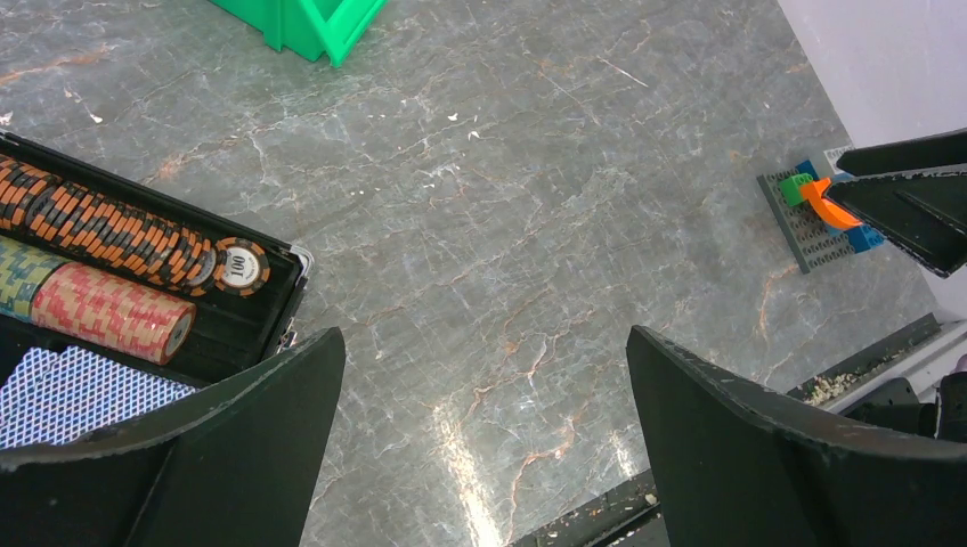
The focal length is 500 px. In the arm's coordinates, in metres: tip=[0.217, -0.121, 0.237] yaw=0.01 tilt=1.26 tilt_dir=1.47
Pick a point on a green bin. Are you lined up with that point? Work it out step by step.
Green bin: at (307, 25)
Spot straight below the gripper: (375, 406)
Gap right in the picture ~ -0.081 m
Gap up in the picture ~ 0.274 m
Picture right, in the arm's axes = (cos(yaw), sin(yaw)) = (cos(0.01), sin(0.01)) = (1.000, 0.010)
Picture up, in the arm's axes = (-sin(yaw), cos(yaw)) = (-0.010, 1.000)
Move = gap right * picture right + gap up * picture up = -0.081 * (1.000, 0.010) + 0.274 * (-0.010, 1.000) = (-0.084, 0.273) m
New position = tip + move = (0.217, -0.121) + (-0.084, 0.273) = (0.133, 0.152) m
Length of the move = sqrt((-0.084)**2 + 0.273**2) = 0.286 m
Lined up (within 0.02 m)? 0.286 >= 0.02, so no
